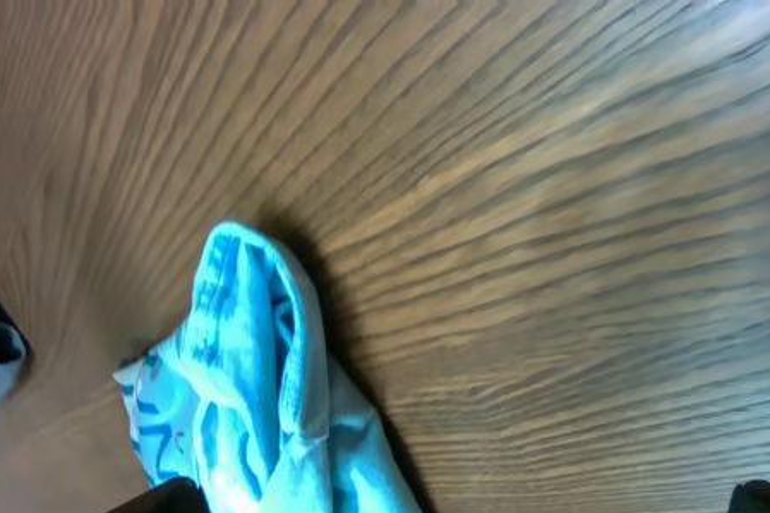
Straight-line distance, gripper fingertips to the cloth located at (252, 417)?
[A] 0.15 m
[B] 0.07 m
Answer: [A] 0.15 m
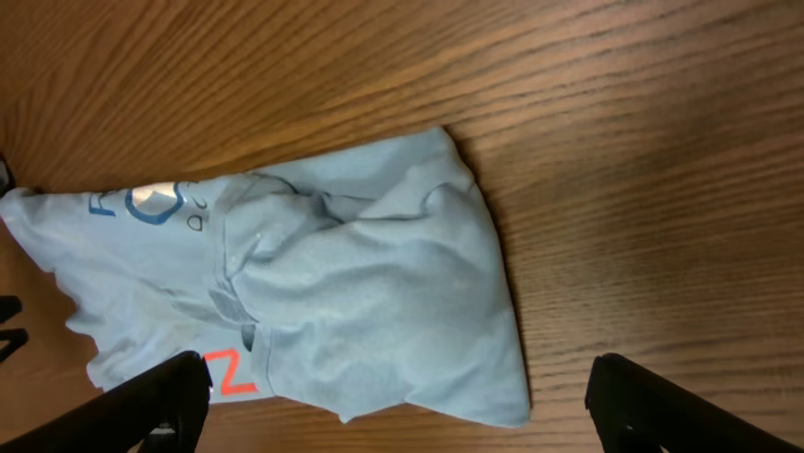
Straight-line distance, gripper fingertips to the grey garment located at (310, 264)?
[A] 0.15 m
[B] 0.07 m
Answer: [A] 0.15 m
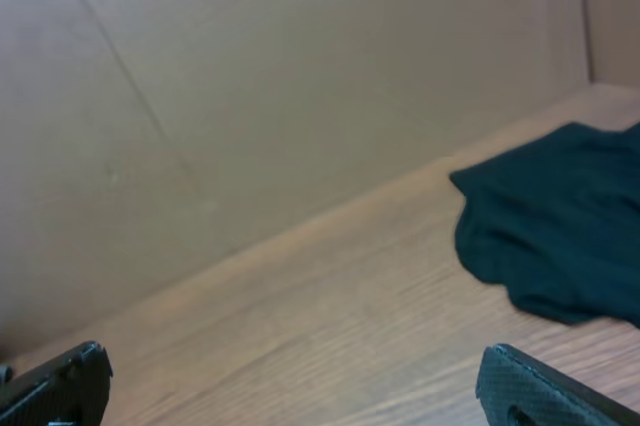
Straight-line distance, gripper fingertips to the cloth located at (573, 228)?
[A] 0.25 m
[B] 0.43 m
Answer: [B] 0.43 m
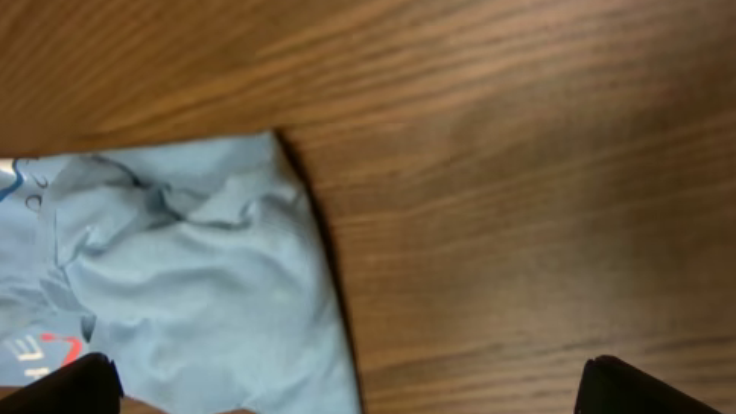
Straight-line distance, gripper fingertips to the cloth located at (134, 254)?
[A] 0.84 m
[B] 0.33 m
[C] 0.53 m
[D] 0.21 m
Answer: [D] 0.21 m
